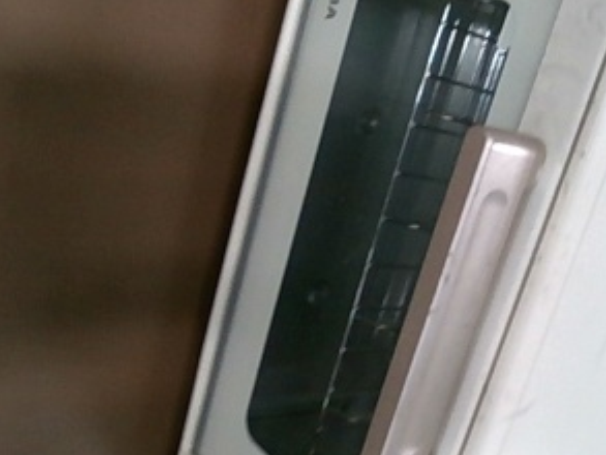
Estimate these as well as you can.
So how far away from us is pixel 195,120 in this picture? approximately 399 millimetres
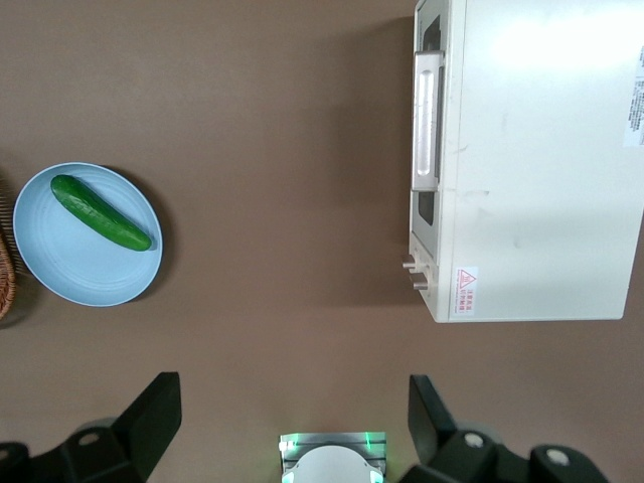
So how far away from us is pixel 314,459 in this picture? approximately 692 millimetres
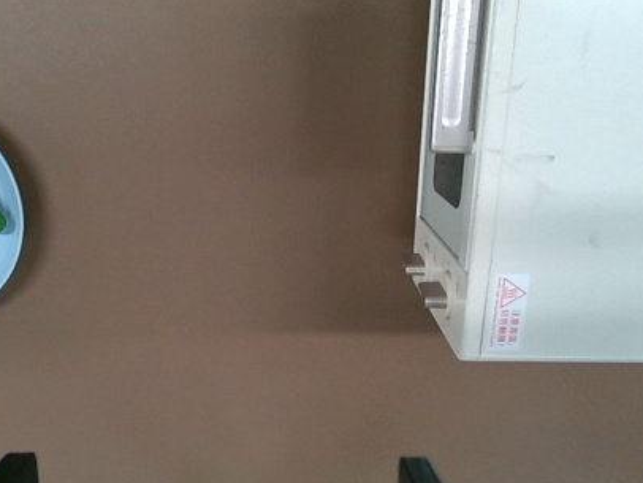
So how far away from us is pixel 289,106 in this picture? approximately 573 millimetres
